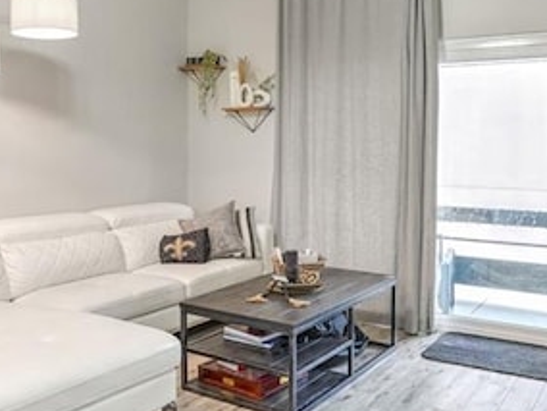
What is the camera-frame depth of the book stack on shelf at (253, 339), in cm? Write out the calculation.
Opposite edges: (221, 333), (284, 342)
True size across the view ≈ 33.0 cm
Apparent size = √((284 − 221)² + (342 − 333)²) = 64 px
Focal length ≈ 630 px
Depth = focal length × true size ÷ apparent size = 630 × 33.0 ÷ 64 = 324.8 cm
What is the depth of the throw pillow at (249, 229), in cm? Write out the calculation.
Opposite edges: (243, 206), (253, 258)
True size across the view ≈ 38.5 cm
Apparent size = √((253 − 243)² + (258 − 206)²) = 53 px
Depth = focal length × true size ÷ apparent size = 630 × 38.5 ÷ 53 = 457.6 cm
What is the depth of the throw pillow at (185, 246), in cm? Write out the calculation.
Opposite edges: (158, 253), (211, 244)
True size across the view ≈ 36.6 cm
Apparent size = √((211 − 158)² + (253 − 244)²) = 54 px
Depth = focal length × true size ÷ apparent size = 630 × 36.6 ÷ 54 = 427.0 cm
